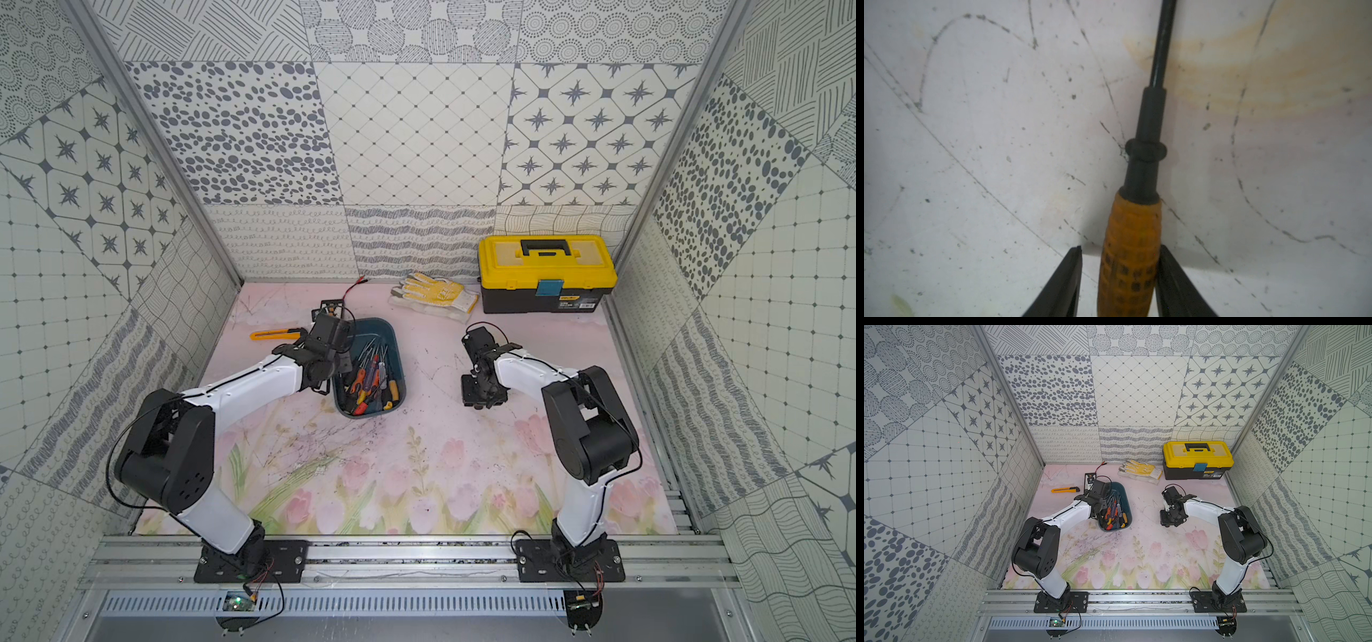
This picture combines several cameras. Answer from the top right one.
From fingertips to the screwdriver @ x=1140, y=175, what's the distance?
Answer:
Something like 5.1 cm.
